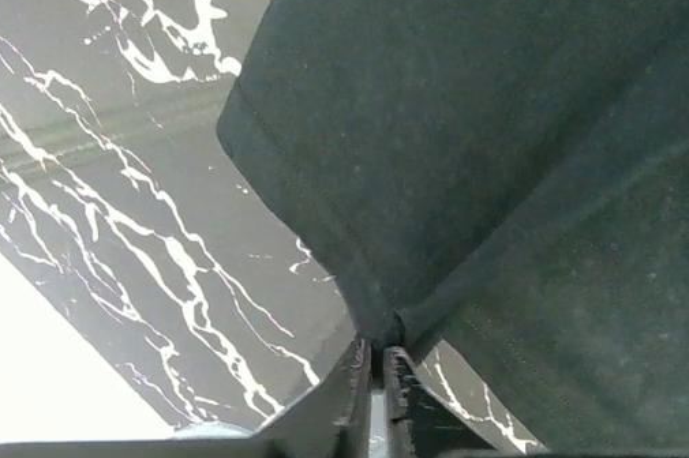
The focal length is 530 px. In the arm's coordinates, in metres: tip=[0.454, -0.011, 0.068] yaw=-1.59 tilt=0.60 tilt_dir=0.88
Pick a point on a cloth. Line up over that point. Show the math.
Cloth: pixel (386, 331)
Spot straight below the gripper: (450, 283)
Offset right in the image ≈ -0.019 m
Offset up in the image ≈ -0.019 m
Image right, in the arm's axes = (cos(yaw), sin(yaw)) = (cos(-1.59), sin(-1.59)) = (-0.019, -1.000)
Image up, in the arm's axes = (-sin(yaw), cos(yaw)) = (1.000, -0.019)
Move = offset right × image right + offset up × image up = -0.019 × (-0.019, -1.000) + (-0.019) × (1.000, -0.019) = (-0.019, 0.019) m
Goal = tip + move = (0.454, -0.011) + (-0.019, 0.019) = (0.435, 0.008) m
Length of the move = √((-0.019)² + 0.019²) = 0.027 m
Lined up to begin with (within 0.02 m)? 0.027 ≥ 0.02, so no
